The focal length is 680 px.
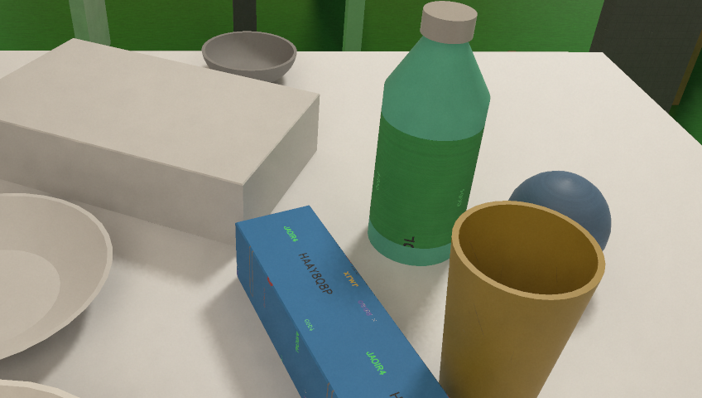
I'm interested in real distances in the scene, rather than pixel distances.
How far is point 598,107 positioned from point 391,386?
43.7 cm

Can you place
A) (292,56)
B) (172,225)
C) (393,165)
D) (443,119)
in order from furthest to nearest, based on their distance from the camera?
(292,56), (172,225), (393,165), (443,119)

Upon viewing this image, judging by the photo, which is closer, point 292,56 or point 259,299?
point 259,299

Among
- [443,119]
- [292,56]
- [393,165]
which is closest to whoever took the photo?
[443,119]

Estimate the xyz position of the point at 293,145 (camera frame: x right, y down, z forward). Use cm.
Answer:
(-4.1, -3.8, 48.7)

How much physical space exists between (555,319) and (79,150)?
1.046 feet

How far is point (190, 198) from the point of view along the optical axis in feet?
1.42

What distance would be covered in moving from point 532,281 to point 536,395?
0.178 feet

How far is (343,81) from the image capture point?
2.135 ft

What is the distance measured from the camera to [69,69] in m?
0.52

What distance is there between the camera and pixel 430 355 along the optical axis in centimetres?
38.3

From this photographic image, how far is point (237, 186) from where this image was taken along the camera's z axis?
16.35 inches

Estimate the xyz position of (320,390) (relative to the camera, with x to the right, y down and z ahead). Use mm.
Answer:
(-14, 90, 320)

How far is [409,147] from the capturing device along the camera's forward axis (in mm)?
394

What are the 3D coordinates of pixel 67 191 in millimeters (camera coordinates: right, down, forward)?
(-196, -5, 469)

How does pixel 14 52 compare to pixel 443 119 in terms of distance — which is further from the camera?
pixel 14 52

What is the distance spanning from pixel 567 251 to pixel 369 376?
109 mm

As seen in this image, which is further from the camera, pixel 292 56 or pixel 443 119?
pixel 292 56

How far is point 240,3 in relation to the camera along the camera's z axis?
2293 mm

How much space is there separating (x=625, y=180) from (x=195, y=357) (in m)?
0.37

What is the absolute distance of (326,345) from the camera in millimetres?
326

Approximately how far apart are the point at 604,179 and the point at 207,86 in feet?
1.05

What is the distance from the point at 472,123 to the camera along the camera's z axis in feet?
1.27
